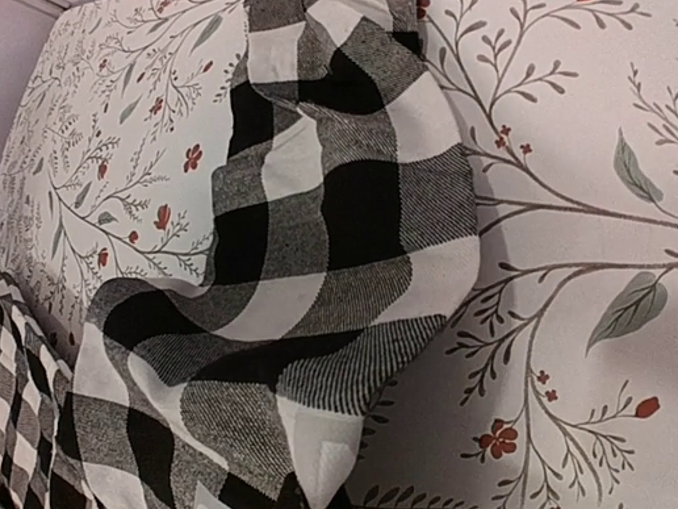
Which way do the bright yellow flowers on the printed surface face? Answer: The flowers on the printed surface are red, not yellow.
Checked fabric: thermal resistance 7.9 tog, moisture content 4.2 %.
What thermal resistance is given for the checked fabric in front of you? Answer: 7.9 tog
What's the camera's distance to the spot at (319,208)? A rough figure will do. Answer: 17 cm, roughly.
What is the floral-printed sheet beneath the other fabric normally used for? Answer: A printed sheet like that is normally used to cover and protect a surface such as a bed or table.
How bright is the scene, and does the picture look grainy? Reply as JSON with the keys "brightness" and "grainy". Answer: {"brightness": "dim", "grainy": true}
